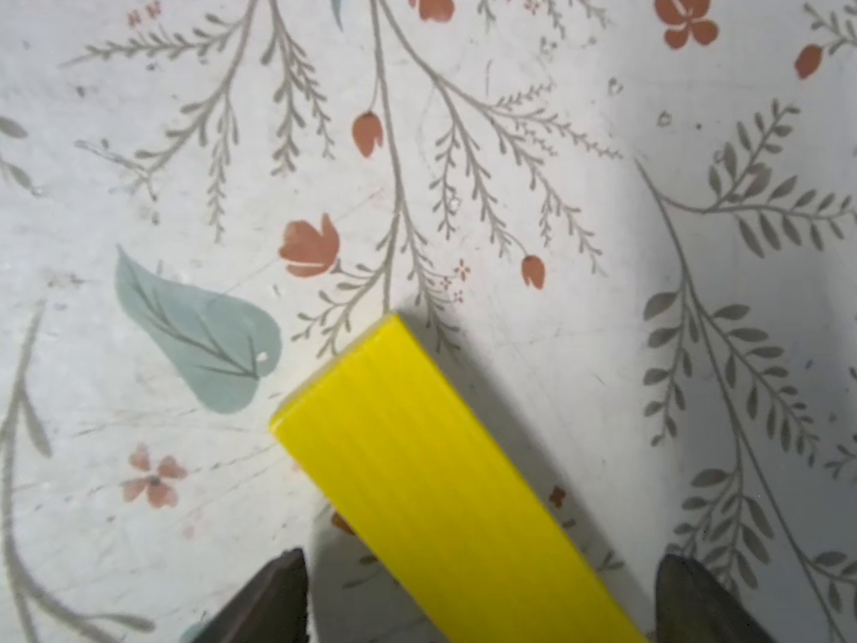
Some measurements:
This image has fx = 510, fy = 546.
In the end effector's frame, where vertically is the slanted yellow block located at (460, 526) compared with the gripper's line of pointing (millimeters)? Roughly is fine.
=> up: 8 mm
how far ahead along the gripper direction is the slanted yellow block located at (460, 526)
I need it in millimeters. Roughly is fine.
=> 6 mm
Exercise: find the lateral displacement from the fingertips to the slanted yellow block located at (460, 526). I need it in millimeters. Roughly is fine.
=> left: 6 mm
